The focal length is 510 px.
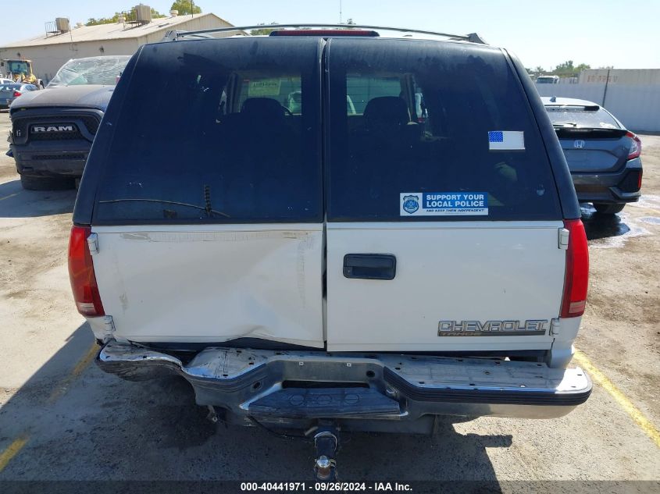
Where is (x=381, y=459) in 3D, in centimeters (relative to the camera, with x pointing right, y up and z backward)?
(30, -123, -294)

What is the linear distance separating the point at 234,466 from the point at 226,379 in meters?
0.86

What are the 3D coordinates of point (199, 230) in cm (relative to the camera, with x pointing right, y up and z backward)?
(-60, 8, -233)

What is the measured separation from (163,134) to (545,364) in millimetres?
2165

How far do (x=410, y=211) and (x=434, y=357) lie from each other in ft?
2.50

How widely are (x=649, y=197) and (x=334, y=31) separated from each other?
948cm

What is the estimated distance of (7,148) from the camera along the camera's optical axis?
47.9ft

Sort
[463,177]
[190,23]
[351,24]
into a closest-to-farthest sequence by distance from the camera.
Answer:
[463,177] → [351,24] → [190,23]

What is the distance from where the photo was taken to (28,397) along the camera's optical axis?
353 centimetres

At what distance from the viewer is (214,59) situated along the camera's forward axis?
2.53 m

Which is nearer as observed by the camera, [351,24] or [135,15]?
[351,24]

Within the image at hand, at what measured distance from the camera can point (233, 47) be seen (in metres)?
2.54

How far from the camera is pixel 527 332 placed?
95.3 inches

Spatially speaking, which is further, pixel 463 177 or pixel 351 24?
pixel 351 24

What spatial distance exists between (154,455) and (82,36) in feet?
180

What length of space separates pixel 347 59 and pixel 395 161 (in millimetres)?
575

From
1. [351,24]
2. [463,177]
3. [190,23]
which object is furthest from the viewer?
[190,23]

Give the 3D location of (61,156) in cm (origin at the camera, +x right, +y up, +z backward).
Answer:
(-429, 145, -809)

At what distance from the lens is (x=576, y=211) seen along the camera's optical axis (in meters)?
2.31

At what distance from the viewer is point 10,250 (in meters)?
6.53

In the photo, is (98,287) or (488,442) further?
(488,442)

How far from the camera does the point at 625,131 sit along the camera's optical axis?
6965 millimetres

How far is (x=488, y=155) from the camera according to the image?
2375 millimetres
